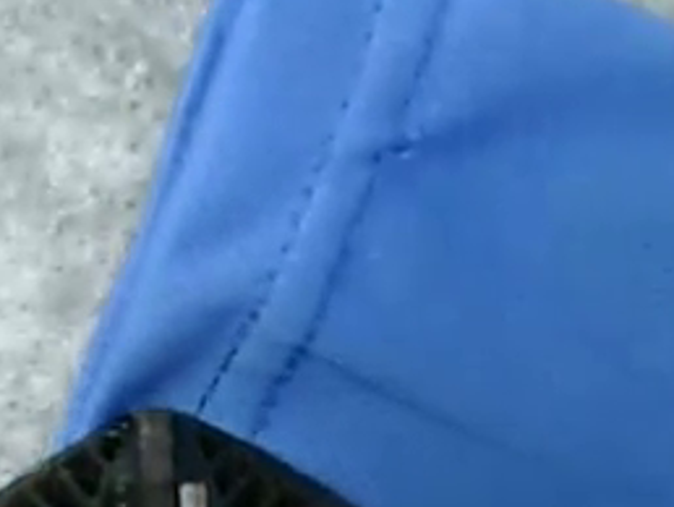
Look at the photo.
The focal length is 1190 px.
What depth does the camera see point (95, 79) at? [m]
0.120 m.
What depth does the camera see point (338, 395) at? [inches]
5.2 in.
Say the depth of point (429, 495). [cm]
13.6 cm.
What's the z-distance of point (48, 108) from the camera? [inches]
4.7 in.
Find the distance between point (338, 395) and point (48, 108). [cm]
4.5 cm.
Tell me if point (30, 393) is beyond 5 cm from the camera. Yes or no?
Yes.
